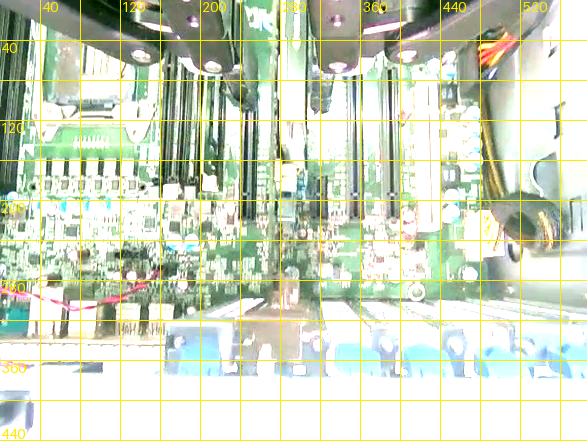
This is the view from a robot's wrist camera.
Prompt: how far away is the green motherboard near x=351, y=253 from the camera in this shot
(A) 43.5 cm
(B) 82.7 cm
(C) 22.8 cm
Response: C

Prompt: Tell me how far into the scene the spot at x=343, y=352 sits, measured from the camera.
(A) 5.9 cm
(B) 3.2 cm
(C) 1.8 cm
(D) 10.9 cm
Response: D

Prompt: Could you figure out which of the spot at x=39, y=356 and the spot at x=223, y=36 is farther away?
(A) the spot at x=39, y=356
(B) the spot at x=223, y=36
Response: A

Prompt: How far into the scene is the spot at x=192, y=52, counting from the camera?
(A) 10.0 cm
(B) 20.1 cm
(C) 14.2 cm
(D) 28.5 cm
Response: A

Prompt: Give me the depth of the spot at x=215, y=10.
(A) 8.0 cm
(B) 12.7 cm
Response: A

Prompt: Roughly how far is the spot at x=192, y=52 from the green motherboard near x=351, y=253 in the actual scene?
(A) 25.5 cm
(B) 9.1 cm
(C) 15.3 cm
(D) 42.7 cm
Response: C

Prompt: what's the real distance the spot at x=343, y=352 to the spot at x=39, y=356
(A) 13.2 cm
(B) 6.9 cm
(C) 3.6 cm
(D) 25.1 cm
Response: A

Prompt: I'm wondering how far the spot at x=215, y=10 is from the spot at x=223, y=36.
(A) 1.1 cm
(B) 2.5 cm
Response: A

